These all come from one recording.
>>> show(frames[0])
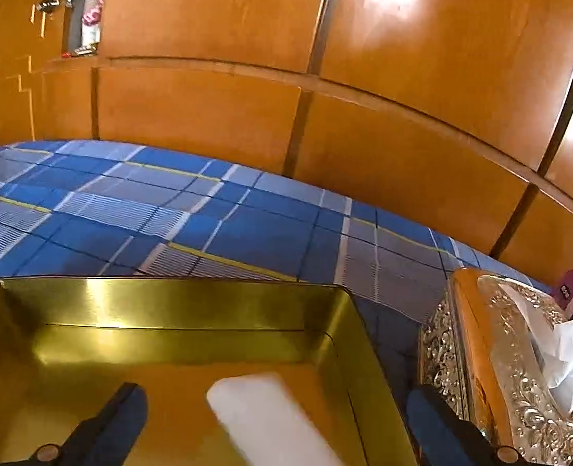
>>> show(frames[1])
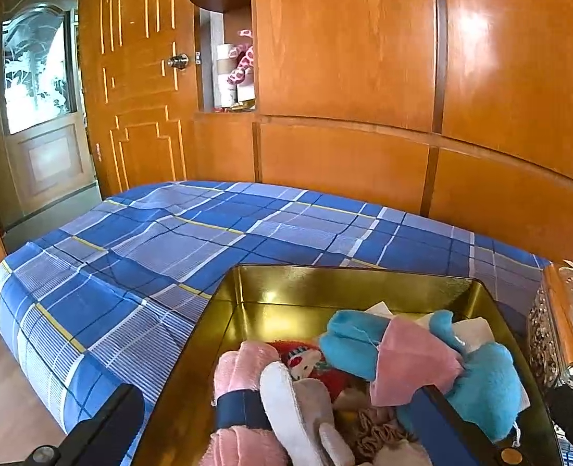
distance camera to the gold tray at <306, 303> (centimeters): 33.8
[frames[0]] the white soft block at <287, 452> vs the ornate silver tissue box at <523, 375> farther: white soft block
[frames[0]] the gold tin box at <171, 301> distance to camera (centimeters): 20.3
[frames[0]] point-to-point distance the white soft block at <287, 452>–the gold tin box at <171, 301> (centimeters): 12.3
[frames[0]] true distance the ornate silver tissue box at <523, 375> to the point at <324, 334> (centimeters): 15.3
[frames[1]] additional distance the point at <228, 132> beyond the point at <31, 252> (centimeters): 25.1
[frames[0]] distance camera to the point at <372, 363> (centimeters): 17.5
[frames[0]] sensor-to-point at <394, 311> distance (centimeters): 28.3
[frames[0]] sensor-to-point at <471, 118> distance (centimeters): 38.4
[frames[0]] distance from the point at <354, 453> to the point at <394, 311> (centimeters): 14.8
